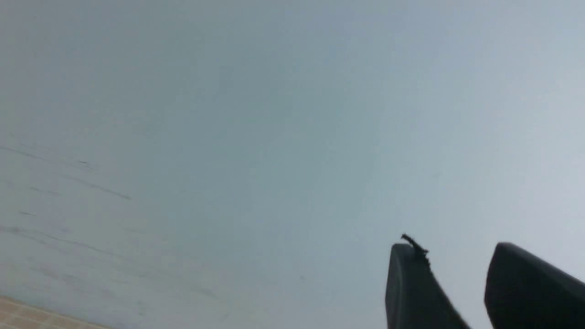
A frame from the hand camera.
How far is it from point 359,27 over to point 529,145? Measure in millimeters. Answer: 245mm
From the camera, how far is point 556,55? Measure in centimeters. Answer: 45.8cm
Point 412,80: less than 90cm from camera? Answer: Yes
